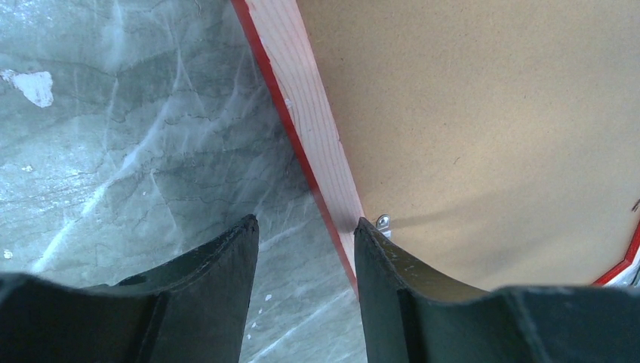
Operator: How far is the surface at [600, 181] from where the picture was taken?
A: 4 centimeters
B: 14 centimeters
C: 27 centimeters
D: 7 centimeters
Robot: C: 27 centimeters
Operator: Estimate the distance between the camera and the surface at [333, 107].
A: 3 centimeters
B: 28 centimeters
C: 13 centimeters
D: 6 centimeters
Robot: C: 13 centimeters
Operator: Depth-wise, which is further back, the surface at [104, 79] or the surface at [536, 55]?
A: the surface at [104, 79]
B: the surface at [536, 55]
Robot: B: the surface at [536, 55]
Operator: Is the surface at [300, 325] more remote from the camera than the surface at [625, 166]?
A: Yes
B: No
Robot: B: No
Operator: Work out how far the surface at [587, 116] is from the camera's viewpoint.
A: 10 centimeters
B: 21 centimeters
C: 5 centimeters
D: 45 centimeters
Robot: B: 21 centimeters
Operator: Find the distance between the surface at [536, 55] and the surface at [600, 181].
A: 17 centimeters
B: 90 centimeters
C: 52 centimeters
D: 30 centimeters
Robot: A: 17 centimeters
